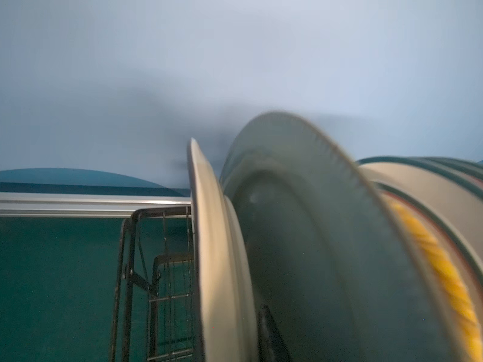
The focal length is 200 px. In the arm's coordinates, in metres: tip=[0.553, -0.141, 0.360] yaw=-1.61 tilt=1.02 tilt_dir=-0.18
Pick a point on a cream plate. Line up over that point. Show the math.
Cream plate: at (216, 250)
Going straight down, the gripper lands at: (237, 318)
Error right in the picture ≈ -0.014 m
Error up in the picture ≈ 0.018 m
Picture right, in the arm's axes = (cos(yaw), sin(yaw)) = (cos(-1.61), sin(-1.61)) = (-0.039, -0.999)
Picture up, in the arm's axes = (-sin(yaw), cos(yaw)) = (0.999, -0.039)
Move = error right * picture right + error up * picture up = -0.014 * (-0.039, -0.999) + 0.018 * (0.999, -0.039) = (0.019, 0.013) m
Goal = tip + move = (0.553, -0.141) + (0.019, 0.013) = (0.572, -0.128) m
Distance to move = sqrt(0.019^2 + 0.013^2) = 0.023 m
Lined up already (within 0.02 m)? 0.023 >= 0.02, so no
